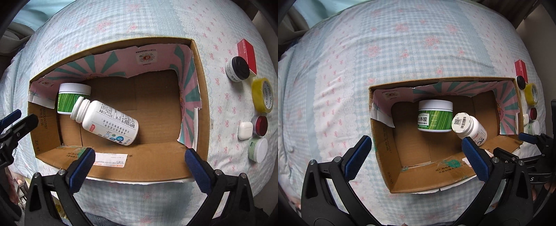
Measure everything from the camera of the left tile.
I'm about to grab the white bottle at column 108, row 119. How wide is it in centimetres? Roughly is fine. Number only.
Answer: 5
What's the depth of the white bottle at column 108, row 119 in this frame in centimetres? Roughly is fine. Number only.
Answer: 15
